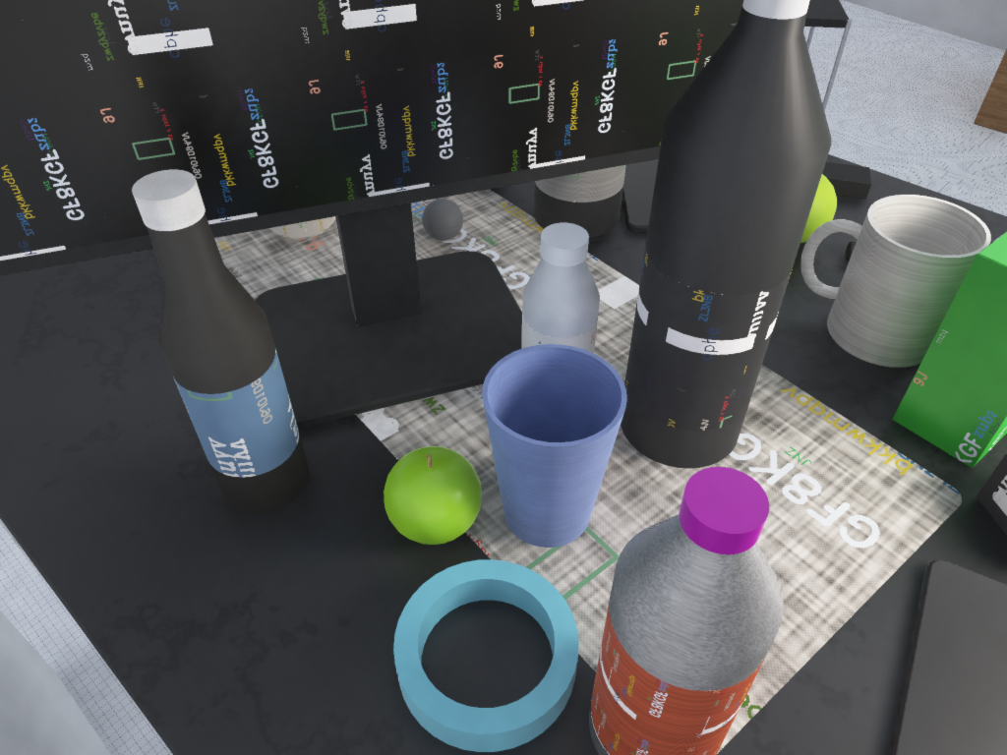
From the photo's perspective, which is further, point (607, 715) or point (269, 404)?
point (269, 404)

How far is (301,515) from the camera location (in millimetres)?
516

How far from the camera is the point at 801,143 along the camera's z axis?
38.2 cm

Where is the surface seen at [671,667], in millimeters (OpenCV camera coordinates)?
(66, 114, 301)

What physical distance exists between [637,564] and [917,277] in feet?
1.26

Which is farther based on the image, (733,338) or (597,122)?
(597,122)

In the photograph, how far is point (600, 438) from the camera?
0.42 metres

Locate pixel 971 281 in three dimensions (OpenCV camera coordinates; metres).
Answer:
(0.295, -0.060, 0.483)

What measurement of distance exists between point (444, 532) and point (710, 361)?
194mm

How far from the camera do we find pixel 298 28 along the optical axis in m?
0.46

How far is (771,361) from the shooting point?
624mm

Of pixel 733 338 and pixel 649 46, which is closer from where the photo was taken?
pixel 733 338

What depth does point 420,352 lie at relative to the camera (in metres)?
0.62

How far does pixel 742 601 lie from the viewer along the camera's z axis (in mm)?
289

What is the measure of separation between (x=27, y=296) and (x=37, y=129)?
290 millimetres

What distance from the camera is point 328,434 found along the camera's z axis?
22.38 inches

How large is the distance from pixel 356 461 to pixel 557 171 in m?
0.27
